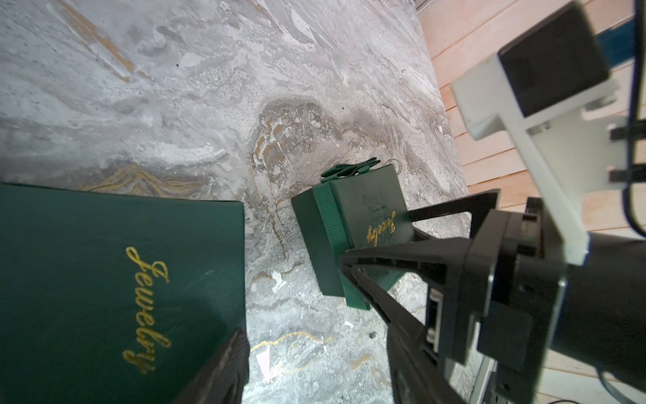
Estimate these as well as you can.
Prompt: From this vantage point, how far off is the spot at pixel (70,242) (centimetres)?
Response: about 7.8 cm

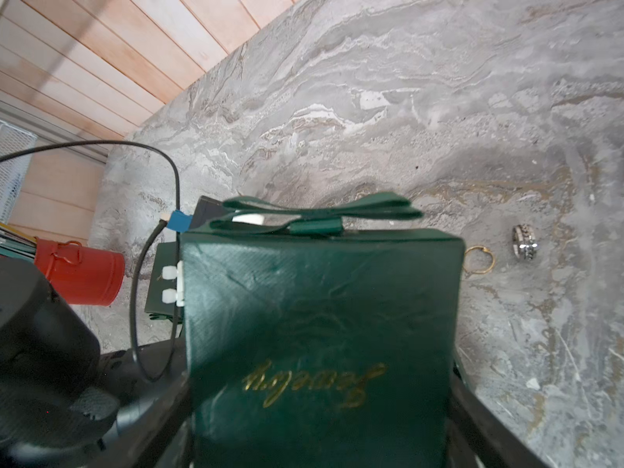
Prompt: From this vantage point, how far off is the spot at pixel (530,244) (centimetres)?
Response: about 15.5 cm

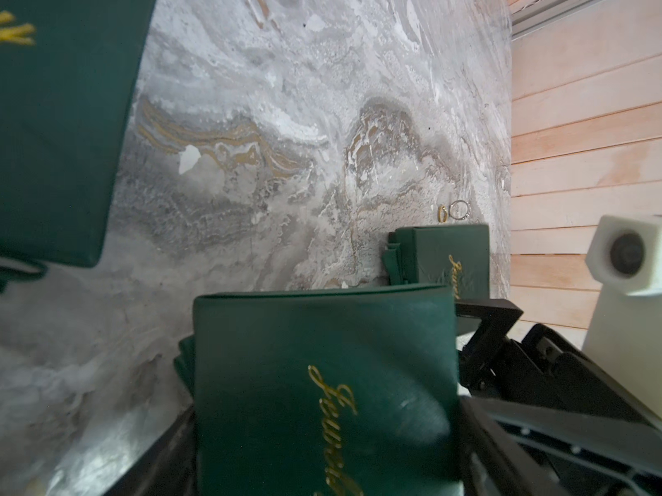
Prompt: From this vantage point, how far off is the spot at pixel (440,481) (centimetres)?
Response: about 7.9 cm

